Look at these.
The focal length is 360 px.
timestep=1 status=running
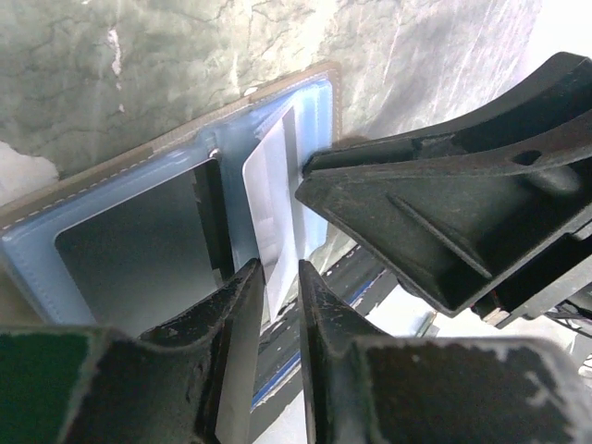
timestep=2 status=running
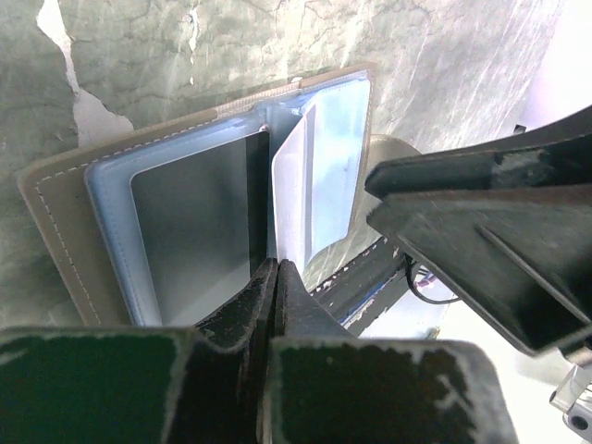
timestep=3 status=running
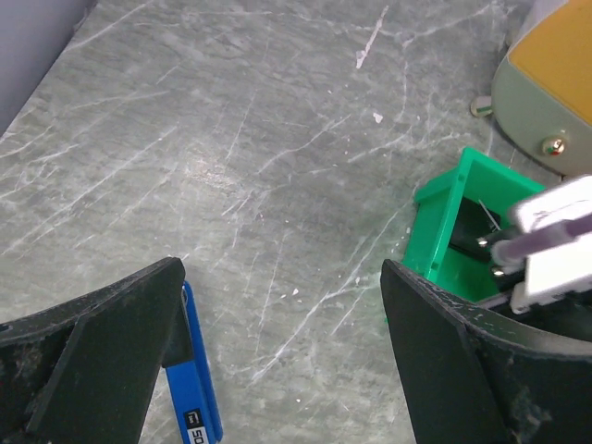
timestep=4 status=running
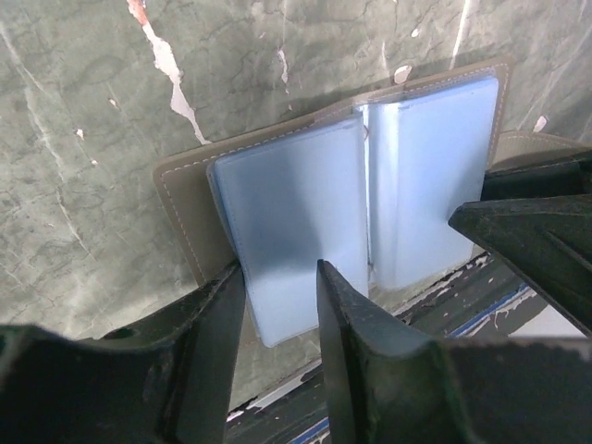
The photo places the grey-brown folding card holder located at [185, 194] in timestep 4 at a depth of 13.0 cm.
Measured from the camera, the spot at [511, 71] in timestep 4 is 17.0 cm away.
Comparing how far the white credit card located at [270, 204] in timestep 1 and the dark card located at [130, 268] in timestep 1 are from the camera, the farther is the white credit card.
